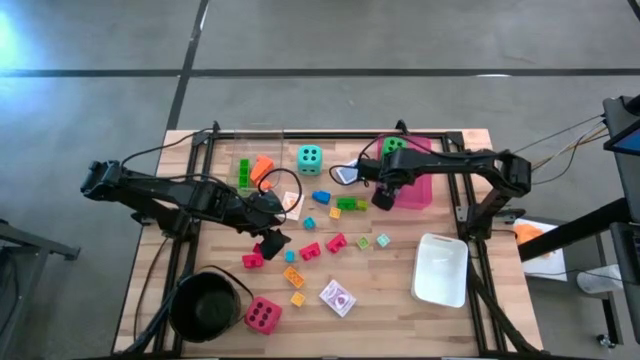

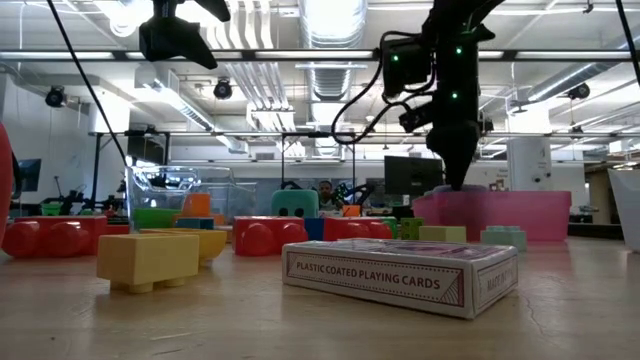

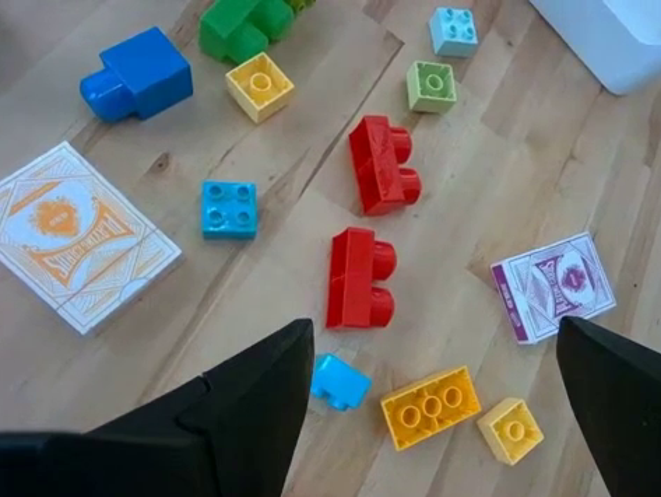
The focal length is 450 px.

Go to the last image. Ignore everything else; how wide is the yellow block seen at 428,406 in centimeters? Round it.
3
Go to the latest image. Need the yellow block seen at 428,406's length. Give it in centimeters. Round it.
6
